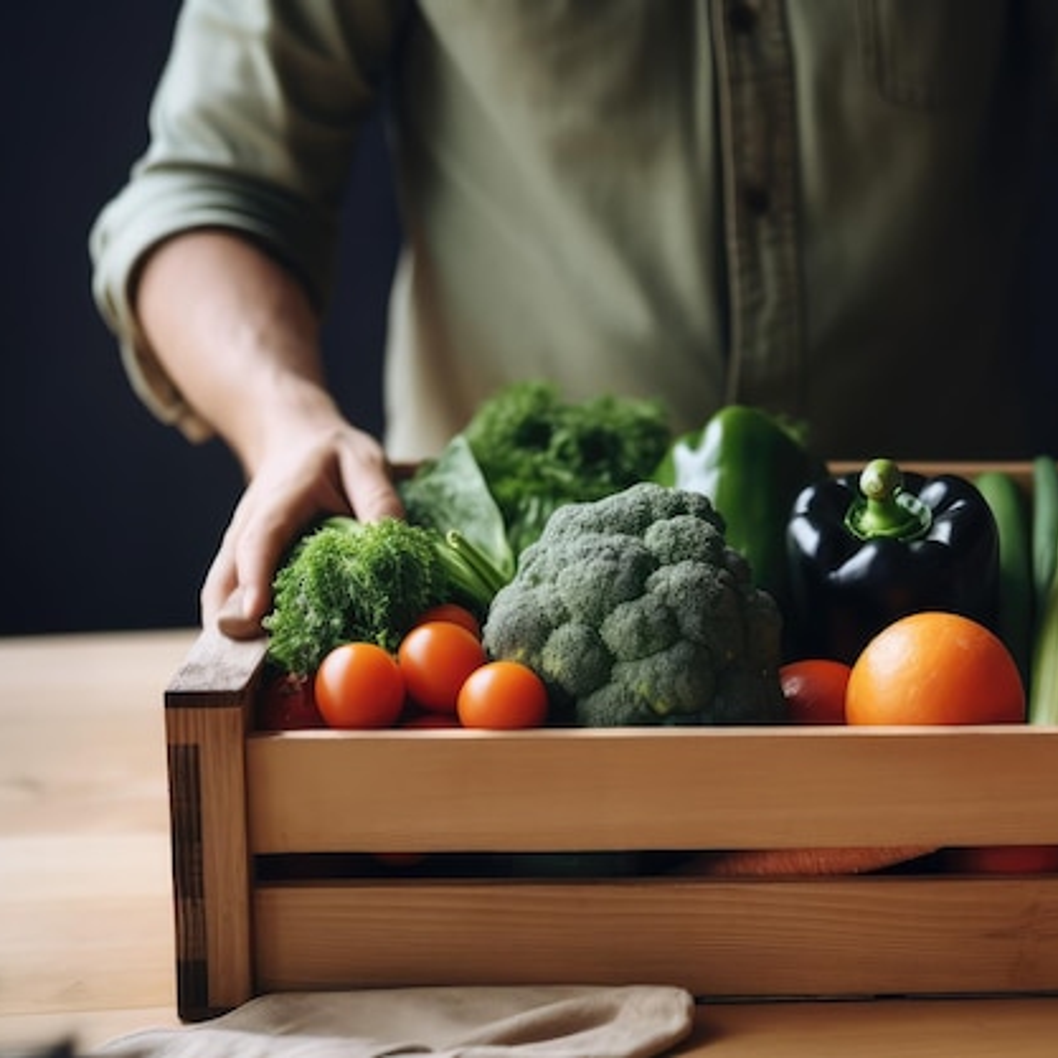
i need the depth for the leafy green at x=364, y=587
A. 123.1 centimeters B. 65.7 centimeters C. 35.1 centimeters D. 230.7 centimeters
A. 123.1 centimeters
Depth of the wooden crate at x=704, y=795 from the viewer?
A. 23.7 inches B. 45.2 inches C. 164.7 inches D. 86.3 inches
B. 45.2 inches
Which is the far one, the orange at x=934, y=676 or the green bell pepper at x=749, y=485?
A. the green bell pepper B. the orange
A. the green bell pepper
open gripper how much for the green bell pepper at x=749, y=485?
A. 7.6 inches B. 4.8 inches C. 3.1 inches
C. 3.1 inches
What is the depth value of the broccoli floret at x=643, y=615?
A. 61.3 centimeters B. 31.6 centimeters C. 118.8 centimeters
C. 118.8 centimeters
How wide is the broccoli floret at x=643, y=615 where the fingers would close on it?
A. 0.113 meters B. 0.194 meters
A. 0.113 meters
